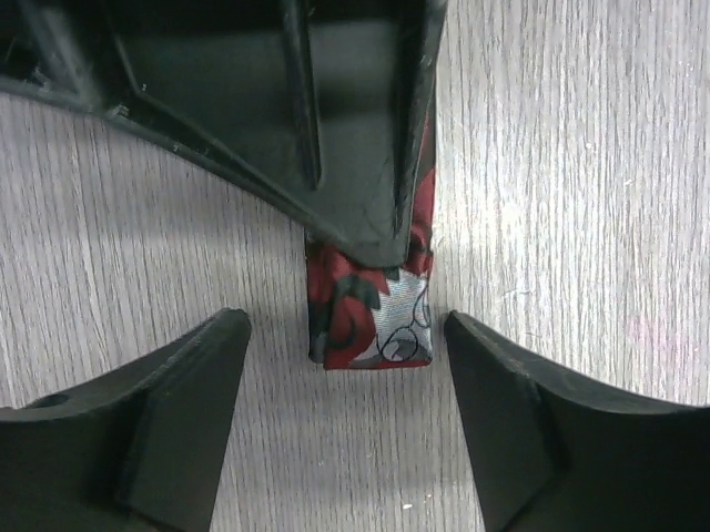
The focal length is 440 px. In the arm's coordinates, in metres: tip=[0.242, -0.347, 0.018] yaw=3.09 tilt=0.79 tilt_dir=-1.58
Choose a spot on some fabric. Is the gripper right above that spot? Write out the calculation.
Fabric: at (368, 315)
Spot straight below the gripper: (346, 321)
Offset right in the picture ≈ 0.008 m
Offset up in the picture ≈ 0.007 m
Picture right, in the arm's axes = (cos(yaw), sin(yaw)) = (cos(3.09), sin(3.09)) = (-0.999, 0.052)
Picture up, in the arm's axes = (-sin(yaw), cos(yaw)) = (-0.052, -0.999)
Move = offset right × picture right + offset up × picture up = 0.008 × (-0.999, 0.052) + 0.007 × (-0.052, -0.999) = (-0.008, -0.007) m
New position = tip + move = (0.242, -0.347) + (-0.008, -0.007) = (0.234, -0.354) m
Length of the move = √((-0.008)² + (-0.007)²) = 0.011 m
Lined up (within 0.02 m)? 0.011 < 0.02, so yes
